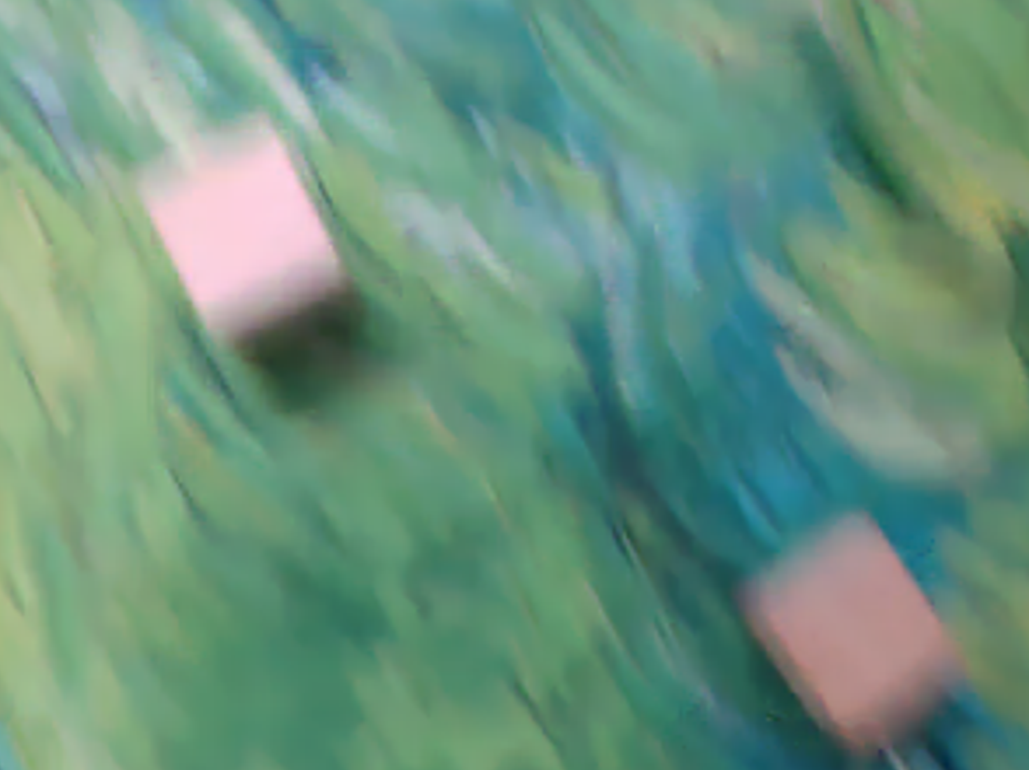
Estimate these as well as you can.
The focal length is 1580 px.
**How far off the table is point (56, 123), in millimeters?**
0

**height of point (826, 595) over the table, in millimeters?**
26

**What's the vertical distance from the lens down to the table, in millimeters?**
340

